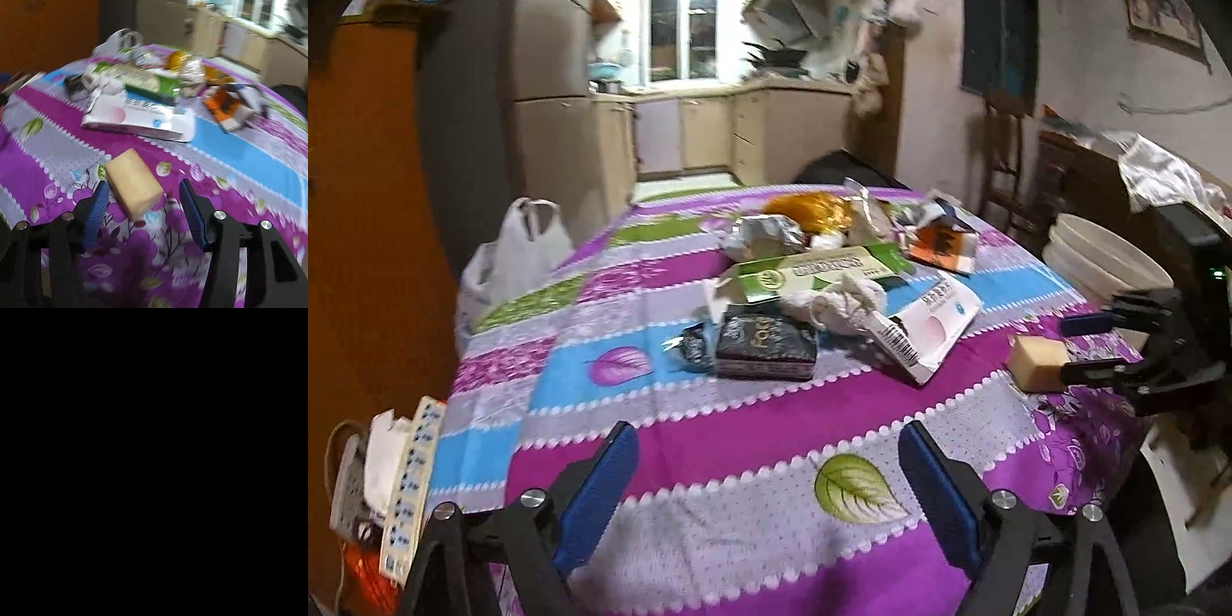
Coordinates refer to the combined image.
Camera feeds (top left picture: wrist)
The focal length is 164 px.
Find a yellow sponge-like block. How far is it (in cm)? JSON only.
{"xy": [132, 182], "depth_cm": 12.3}
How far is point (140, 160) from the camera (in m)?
0.138
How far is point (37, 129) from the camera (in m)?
0.189
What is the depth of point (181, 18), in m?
0.964
